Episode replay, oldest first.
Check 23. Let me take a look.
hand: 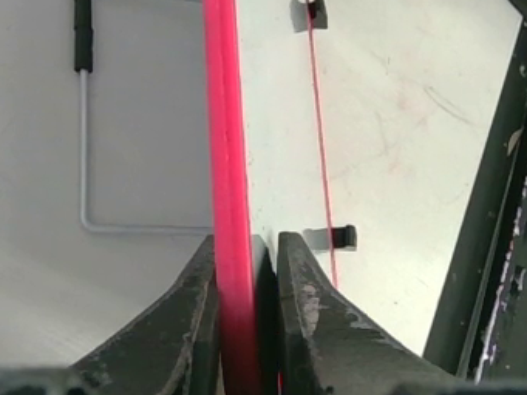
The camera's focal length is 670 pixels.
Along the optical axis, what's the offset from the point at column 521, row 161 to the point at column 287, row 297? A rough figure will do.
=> -0.45 metres
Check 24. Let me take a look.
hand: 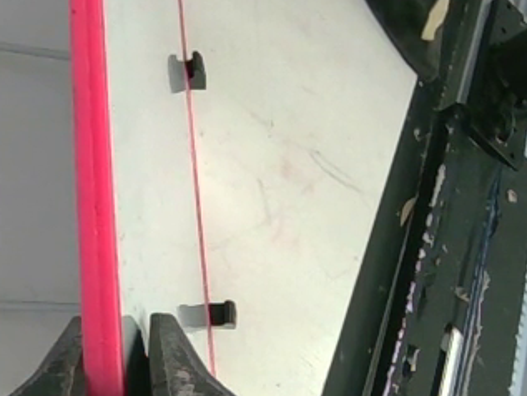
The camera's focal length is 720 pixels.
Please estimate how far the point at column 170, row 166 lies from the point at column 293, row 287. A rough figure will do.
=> 0.12 metres
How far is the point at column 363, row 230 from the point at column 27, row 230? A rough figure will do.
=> 0.26 metres
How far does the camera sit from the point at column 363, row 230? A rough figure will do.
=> 0.55 metres
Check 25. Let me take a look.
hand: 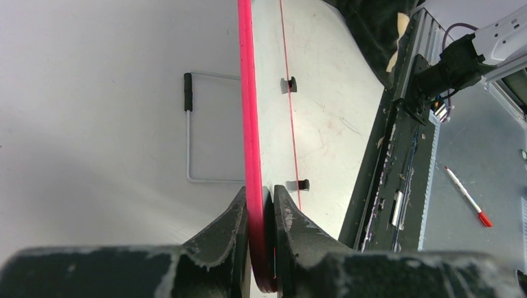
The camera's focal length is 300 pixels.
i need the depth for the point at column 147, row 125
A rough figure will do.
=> 0.36 metres
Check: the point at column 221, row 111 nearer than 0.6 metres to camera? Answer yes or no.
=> yes
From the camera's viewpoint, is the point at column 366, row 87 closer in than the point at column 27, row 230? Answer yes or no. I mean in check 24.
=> no
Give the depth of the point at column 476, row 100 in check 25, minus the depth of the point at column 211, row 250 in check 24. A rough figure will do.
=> 0.35 metres
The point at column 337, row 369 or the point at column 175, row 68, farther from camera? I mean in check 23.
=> the point at column 175, row 68
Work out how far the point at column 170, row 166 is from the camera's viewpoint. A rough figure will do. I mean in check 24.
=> 0.45 metres
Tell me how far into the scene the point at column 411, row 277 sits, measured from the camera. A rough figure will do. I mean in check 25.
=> 0.03 metres
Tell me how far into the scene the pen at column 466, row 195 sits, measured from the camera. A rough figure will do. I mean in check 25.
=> 0.62 metres
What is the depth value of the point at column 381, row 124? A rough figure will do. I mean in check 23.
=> 0.48 metres
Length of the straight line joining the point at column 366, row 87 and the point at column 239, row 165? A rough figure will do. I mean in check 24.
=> 0.17 metres
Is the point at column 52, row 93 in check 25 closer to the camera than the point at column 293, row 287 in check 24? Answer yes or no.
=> yes
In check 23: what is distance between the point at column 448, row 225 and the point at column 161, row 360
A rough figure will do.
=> 0.44 metres
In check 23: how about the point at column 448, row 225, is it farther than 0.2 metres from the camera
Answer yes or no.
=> yes
